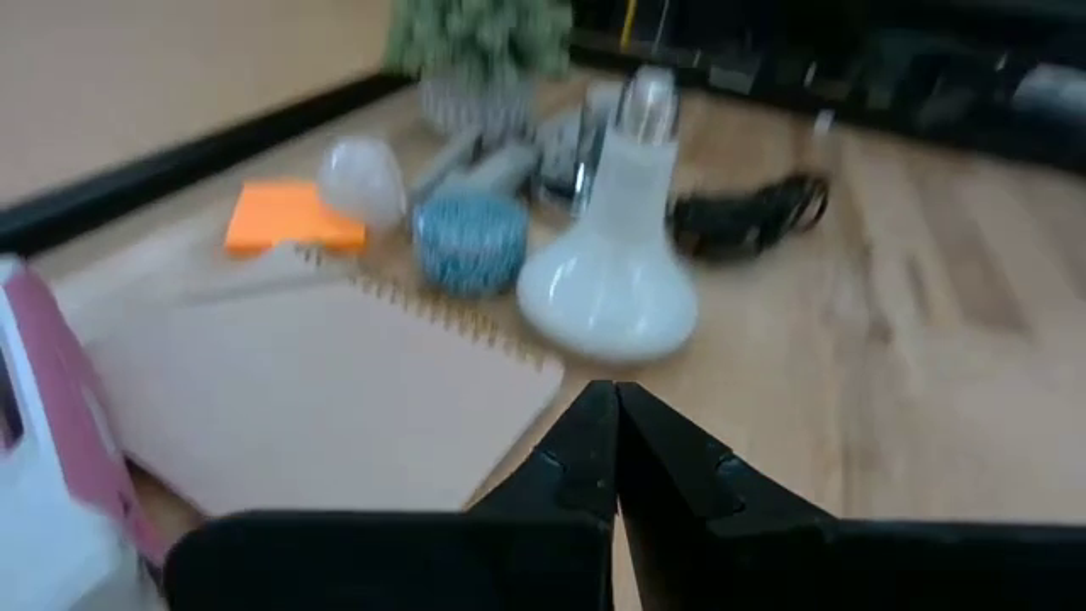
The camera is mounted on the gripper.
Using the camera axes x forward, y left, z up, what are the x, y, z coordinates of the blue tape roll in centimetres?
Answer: [27.7, 4.0, 3.7]
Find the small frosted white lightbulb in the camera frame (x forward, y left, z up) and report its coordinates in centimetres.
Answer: [30.8, 10.5, 7.7]
